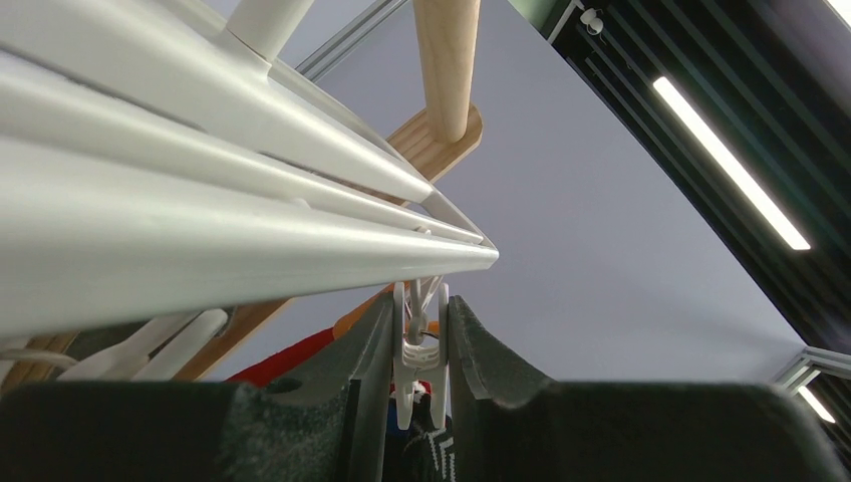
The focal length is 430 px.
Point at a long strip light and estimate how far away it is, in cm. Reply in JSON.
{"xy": [728, 166], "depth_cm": 249.1}
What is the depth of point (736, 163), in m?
2.45
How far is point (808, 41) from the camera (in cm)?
195.0
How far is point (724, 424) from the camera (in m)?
0.03
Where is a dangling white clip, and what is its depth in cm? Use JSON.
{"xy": [419, 351], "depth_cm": 13.9}
